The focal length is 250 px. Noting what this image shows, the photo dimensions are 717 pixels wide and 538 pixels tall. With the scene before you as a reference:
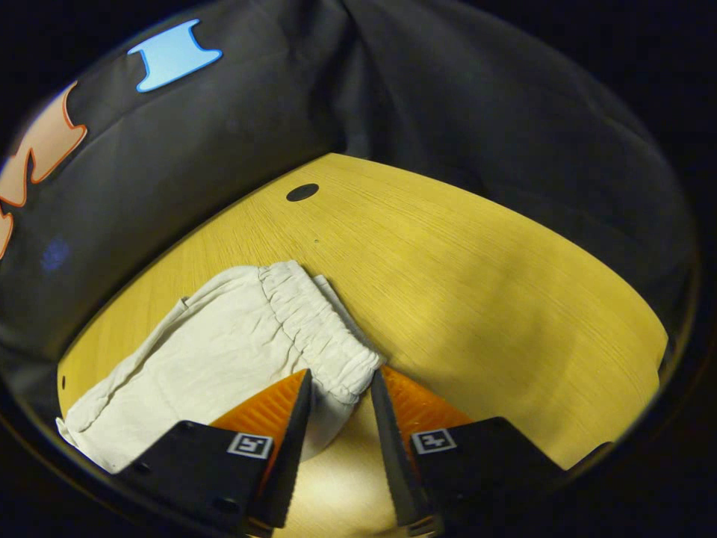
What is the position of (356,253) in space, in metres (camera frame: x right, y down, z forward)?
(-0.002, -0.017, 0.226)

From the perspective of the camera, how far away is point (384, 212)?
0.27 meters

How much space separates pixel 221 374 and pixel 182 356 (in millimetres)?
55

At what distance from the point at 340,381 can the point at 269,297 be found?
0.310 ft

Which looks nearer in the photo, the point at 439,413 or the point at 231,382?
the point at 439,413

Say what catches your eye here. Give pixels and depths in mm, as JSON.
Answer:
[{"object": "elastic waist", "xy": [315, 329], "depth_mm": 150}]

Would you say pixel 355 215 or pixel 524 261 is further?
pixel 355 215

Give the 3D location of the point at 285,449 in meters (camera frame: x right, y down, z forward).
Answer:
(-0.023, 0.071, 0.057)

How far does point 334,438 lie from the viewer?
107mm

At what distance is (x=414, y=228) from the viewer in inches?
9.41

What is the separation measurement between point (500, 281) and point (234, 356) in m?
0.22

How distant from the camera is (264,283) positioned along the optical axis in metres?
0.19

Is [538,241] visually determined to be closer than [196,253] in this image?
Yes

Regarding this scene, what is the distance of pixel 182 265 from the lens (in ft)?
0.95

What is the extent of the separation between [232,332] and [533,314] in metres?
0.23

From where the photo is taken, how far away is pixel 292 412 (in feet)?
0.27

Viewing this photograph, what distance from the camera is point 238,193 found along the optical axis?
391mm

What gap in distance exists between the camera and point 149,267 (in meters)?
0.32
